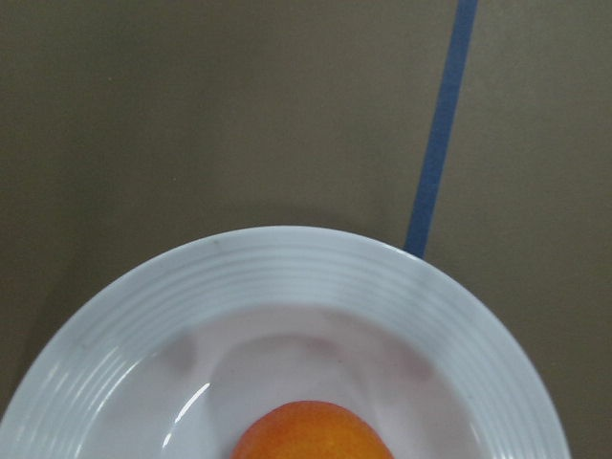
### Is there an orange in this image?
yes

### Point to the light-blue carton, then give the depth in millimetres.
I don't see a light-blue carton.

